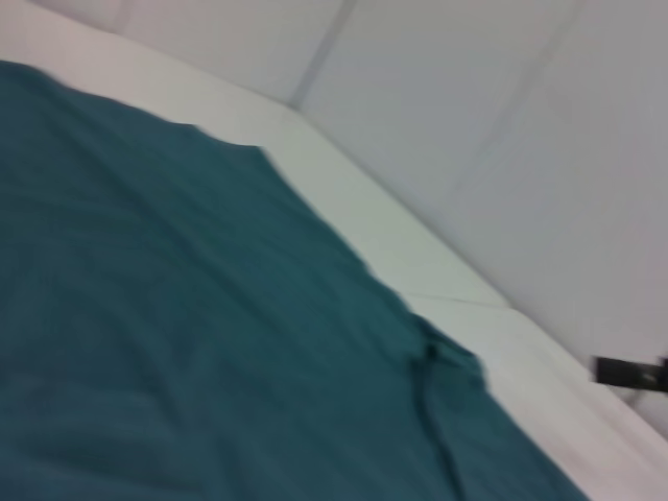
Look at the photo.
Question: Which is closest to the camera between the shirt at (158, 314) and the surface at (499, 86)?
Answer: shirt at (158, 314)

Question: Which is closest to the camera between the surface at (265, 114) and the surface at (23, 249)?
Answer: surface at (23, 249)

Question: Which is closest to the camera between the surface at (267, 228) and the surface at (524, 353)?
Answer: surface at (267, 228)

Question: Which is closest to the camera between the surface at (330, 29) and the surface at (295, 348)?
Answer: surface at (295, 348)

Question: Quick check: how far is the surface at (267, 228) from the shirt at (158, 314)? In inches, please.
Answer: 9.3

